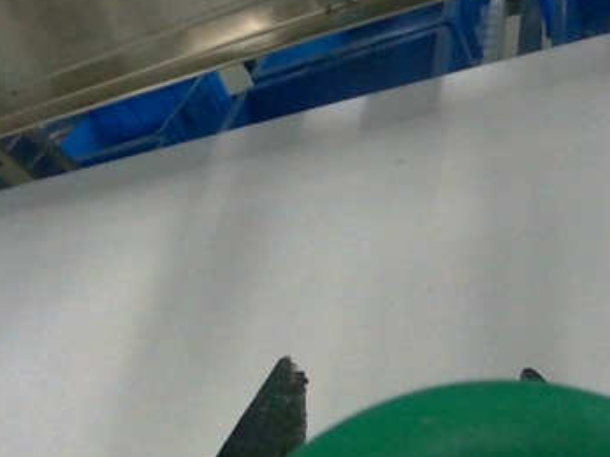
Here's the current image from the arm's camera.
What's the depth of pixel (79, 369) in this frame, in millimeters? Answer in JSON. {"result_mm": 442}
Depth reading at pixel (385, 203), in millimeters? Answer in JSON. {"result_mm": 394}
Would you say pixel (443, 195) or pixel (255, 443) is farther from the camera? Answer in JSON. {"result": "pixel (443, 195)"}
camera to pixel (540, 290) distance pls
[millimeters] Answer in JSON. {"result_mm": 316}
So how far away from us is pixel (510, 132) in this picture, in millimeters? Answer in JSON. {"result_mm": 380}
